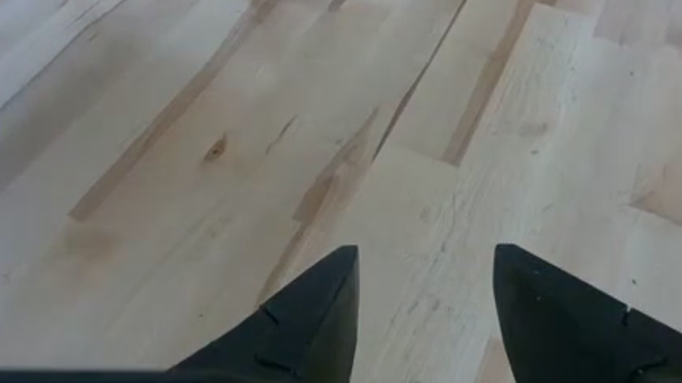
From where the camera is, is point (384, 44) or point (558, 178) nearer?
point (558, 178)

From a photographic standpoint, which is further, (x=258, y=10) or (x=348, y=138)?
(x=258, y=10)

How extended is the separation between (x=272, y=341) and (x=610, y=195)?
0.780ft

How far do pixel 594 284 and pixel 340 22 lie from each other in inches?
9.07

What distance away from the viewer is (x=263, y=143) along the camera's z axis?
291 millimetres

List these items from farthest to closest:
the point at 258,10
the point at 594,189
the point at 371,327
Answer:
the point at 258,10, the point at 594,189, the point at 371,327

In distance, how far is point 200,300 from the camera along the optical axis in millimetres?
243

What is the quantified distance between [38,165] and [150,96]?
7.2 centimetres

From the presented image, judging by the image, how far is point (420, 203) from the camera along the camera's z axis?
260 mm

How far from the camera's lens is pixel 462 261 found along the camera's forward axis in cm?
24.0

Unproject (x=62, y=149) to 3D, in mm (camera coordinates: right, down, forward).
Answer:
(-158, -24, 303)

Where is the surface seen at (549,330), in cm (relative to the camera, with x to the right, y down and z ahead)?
(3.3, 2.2, 7.8)

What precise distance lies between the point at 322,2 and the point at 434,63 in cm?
10.0

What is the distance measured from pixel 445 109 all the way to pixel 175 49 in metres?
0.184

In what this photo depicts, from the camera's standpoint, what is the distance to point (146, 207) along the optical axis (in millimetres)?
274

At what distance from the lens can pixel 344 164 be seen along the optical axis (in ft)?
0.913

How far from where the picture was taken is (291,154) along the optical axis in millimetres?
285

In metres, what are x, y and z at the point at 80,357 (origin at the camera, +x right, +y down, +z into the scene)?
(-0.113, 0.072, 0.233)

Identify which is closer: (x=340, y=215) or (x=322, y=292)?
(x=322, y=292)

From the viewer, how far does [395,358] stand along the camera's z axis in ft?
0.717

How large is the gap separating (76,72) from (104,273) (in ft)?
0.506

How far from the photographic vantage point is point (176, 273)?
9.90 inches

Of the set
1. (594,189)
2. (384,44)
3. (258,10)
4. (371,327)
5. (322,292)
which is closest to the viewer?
(322,292)
